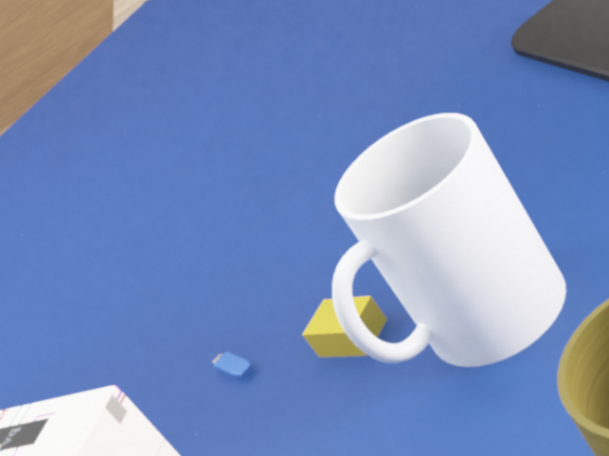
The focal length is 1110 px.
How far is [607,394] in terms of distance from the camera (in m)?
0.41

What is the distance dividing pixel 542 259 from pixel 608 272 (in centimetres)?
3.9

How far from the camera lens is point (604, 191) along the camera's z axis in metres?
0.64

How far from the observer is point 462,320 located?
56.5cm

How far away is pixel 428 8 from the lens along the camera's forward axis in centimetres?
99.8

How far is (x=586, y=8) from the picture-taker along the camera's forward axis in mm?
807

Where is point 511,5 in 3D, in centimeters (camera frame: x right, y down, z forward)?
(17.0, -18.3, 90.6)

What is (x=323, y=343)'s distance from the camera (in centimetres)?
65.8

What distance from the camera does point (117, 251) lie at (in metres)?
0.96

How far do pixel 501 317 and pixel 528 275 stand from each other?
0.03m

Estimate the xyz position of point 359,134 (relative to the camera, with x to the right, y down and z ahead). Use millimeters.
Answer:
(43, -73, 875)

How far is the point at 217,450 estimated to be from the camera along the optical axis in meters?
0.65

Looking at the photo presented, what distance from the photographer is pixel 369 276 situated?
709 mm

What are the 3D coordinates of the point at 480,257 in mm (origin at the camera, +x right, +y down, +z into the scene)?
(87, 15, 547)
